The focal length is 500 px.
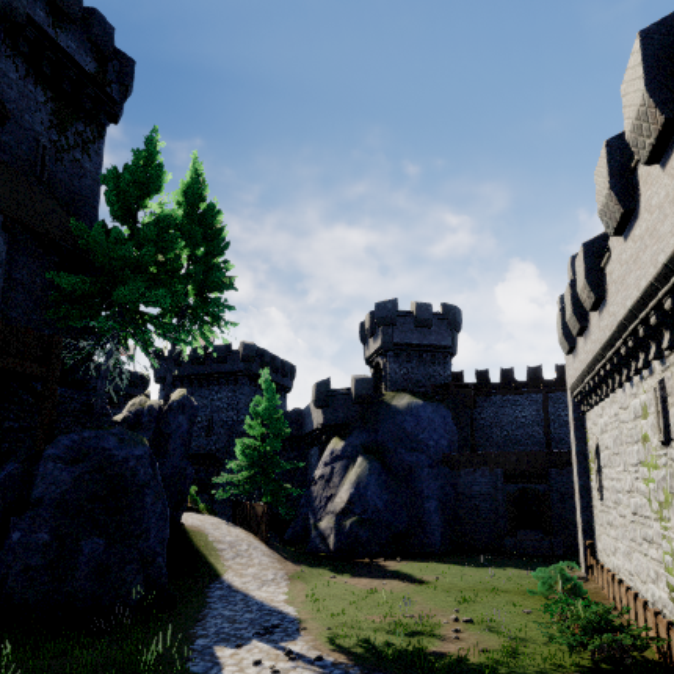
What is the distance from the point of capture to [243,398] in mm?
48821

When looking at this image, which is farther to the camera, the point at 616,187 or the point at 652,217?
the point at 616,187

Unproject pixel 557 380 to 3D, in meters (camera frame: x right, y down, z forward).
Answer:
(16.86, 3.42, 37.31)

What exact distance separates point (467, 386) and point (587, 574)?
17378mm

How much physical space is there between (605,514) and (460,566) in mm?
7985

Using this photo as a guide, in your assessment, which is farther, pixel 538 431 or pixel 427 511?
pixel 538 431

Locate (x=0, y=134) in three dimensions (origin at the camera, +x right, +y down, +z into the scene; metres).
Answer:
(-14.42, -8.53, 23.68)

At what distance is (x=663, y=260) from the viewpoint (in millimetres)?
9357

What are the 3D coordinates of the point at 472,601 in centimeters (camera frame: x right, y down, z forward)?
(490, 956, 1686)

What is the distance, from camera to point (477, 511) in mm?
29225

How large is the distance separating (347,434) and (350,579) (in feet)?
43.9

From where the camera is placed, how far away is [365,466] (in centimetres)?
3022

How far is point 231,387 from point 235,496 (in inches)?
414

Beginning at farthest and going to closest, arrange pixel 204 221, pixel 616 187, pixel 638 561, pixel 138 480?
pixel 204 221, pixel 138 480, pixel 638 561, pixel 616 187

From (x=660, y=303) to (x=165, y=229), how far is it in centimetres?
1822

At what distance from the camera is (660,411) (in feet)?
35.9

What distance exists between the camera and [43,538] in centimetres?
1504

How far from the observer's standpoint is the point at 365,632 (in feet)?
45.5

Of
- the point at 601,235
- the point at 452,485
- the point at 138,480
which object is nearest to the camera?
the point at 601,235

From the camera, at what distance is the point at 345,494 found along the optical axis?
2973 cm

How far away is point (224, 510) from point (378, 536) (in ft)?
73.8

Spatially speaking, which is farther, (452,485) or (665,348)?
(452,485)

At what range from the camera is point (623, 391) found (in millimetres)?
14880
